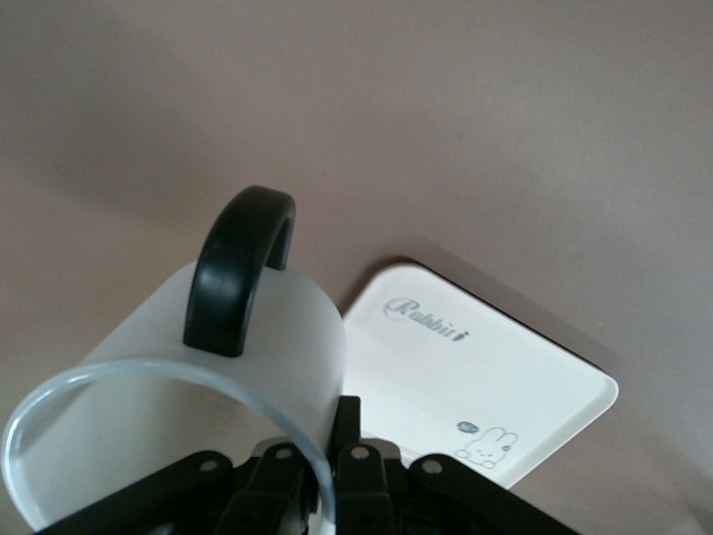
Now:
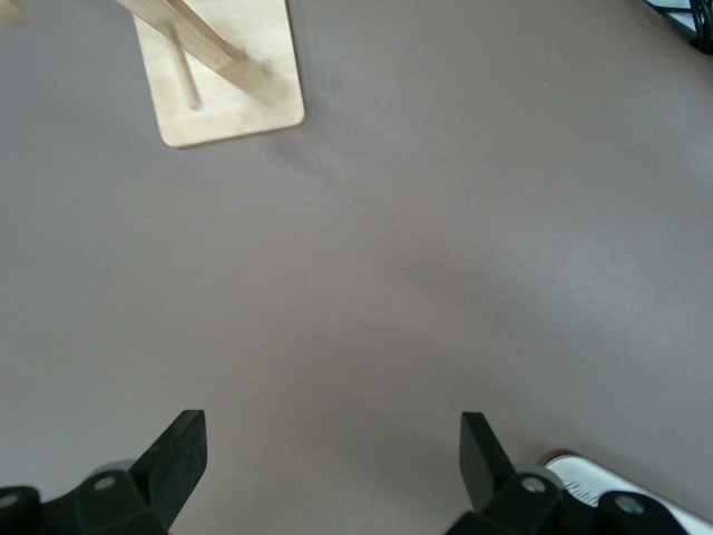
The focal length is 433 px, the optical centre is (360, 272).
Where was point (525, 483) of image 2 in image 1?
on the gripper
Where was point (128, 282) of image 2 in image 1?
out of view
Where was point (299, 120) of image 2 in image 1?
out of view
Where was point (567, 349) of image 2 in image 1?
[415, 95]
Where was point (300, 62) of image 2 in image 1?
out of view
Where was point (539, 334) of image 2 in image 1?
[370, 64]
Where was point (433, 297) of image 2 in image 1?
out of view
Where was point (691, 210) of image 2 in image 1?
out of view
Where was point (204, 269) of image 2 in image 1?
out of view
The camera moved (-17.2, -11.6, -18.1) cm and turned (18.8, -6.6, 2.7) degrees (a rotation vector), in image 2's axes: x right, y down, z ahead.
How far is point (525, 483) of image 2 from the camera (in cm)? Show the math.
In image 1: it moves with the camera, so can't triangulate
Depth by eye ≈ 10.6 cm
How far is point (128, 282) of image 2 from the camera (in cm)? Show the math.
In image 1: out of view, so can't triangulate
Depth by eye ≈ 51.7 cm
